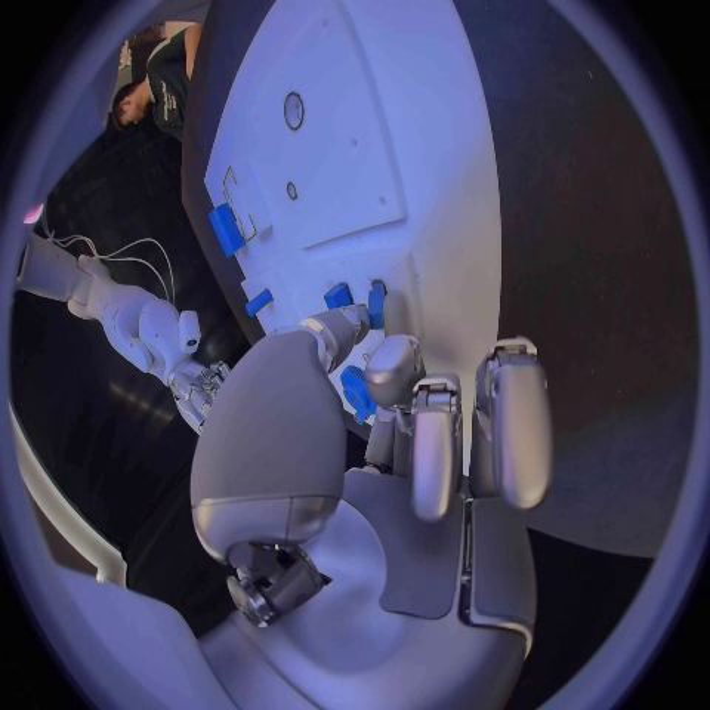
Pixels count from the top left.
farther from lens, the point at column 408, row 132 or the board at column 340, row 148: the board at column 340, row 148
farther from lens, the point at column 536, row 305 or the point at column 268, row 259: the point at column 268, row 259
farther from lens, the point at column 500, row 315 or the point at column 283, row 253: the point at column 283, row 253
the point at column 460, row 238 depth from viewpoint: 101 mm
the point at column 474, row 287 camera distance: 112 mm
